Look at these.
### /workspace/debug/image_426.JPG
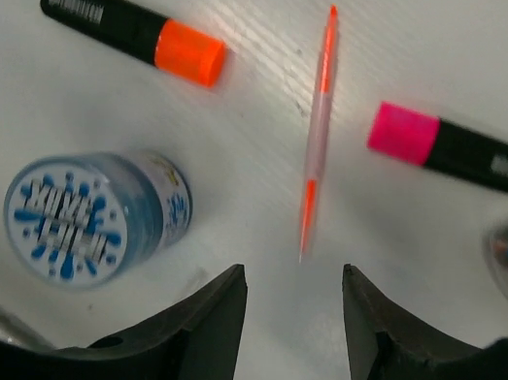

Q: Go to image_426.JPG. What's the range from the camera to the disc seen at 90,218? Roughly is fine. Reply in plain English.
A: Approximately 0.17m.
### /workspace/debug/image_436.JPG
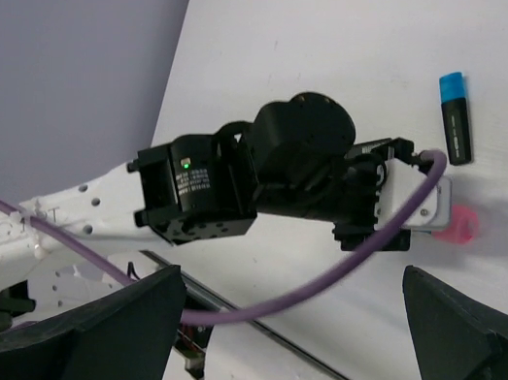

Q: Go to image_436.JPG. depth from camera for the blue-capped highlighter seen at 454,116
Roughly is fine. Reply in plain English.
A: Depth: 0.43m.
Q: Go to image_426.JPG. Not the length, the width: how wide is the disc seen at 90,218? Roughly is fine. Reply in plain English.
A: Maybe 0.06m.
